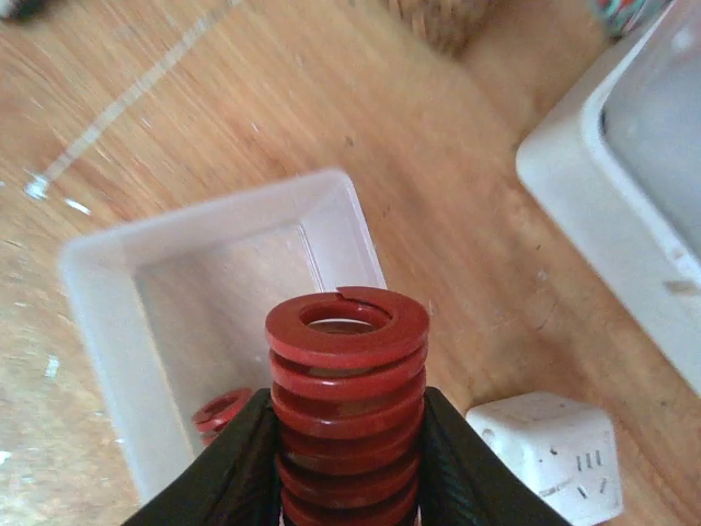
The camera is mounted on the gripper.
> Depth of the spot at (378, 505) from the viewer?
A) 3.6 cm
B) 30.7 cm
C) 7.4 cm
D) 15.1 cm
C
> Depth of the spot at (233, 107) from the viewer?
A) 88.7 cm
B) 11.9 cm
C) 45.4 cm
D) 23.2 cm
D
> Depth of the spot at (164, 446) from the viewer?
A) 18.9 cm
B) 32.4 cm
A
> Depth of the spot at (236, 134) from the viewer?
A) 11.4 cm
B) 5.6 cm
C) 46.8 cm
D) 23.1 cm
D
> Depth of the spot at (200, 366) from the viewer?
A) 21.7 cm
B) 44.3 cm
A
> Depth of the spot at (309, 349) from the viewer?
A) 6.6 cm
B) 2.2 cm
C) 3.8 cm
A
